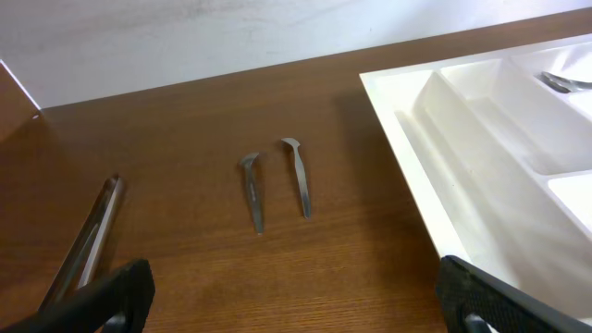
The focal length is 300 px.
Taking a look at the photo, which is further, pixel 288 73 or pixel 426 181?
pixel 288 73

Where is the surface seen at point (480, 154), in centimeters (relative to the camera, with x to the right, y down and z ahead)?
(17.7, -1.2, 28.8)

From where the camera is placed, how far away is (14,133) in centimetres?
56.4

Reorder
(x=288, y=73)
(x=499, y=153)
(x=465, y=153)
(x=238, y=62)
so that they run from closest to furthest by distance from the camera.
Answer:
(x=499, y=153)
(x=465, y=153)
(x=288, y=73)
(x=238, y=62)

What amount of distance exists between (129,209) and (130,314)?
0.305 metres

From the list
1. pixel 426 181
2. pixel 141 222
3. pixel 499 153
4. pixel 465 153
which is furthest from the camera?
pixel 141 222

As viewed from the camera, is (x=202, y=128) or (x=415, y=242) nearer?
(x=415, y=242)

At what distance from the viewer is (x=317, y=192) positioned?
31.9 centimetres

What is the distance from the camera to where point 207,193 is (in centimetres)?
34.8

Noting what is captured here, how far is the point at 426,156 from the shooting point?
12.89 inches

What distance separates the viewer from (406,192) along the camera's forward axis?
0.299 meters

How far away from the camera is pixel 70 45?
1.836 feet

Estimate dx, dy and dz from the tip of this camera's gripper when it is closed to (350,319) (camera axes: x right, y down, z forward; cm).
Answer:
(4.0, 7.8, 12.5)

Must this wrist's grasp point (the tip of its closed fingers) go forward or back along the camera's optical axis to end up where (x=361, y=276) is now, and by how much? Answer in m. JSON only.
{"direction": "forward", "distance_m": 0.148}

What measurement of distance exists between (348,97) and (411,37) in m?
0.232

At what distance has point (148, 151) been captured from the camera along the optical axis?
17.26 inches

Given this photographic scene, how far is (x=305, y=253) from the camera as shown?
26.7 centimetres

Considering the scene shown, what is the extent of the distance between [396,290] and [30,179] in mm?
517

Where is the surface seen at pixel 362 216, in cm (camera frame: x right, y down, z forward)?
(6.2, 4.7, 28.6)

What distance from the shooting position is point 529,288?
213 millimetres

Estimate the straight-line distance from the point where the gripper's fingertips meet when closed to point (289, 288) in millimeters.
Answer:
164

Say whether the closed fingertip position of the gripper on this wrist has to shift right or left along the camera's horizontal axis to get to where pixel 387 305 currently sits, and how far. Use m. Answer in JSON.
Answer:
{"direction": "right", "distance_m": 0.068}

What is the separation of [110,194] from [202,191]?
11.5 centimetres

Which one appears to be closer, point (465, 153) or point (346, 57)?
point (465, 153)

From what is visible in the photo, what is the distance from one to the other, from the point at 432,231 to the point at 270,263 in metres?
0.137

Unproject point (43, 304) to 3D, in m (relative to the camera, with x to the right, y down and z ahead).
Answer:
(-0.231, 0.126, 0.272)

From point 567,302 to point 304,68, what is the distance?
47.8 centimetres
